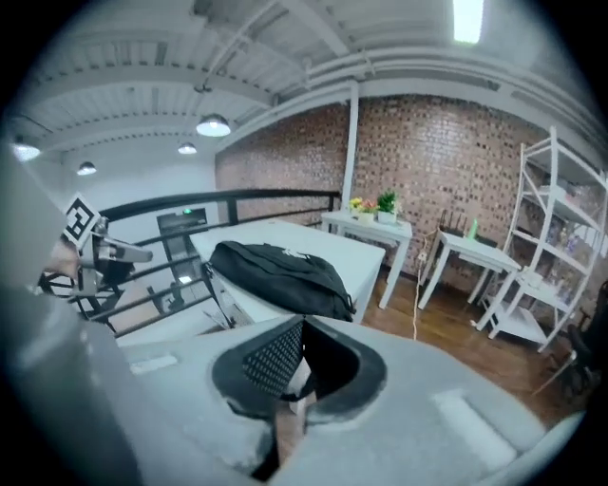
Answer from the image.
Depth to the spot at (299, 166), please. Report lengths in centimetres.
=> Approx. 238.8 cm.
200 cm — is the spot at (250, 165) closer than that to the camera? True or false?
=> False.
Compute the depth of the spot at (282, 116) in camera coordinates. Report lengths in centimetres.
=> Approx. 224.8 cm.
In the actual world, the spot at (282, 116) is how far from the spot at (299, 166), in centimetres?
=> Approx. 118.0 cm.
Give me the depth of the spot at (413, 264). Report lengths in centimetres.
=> Approx. 162.7 cm.
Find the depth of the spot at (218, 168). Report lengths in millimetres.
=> Approx. 4593 mm.
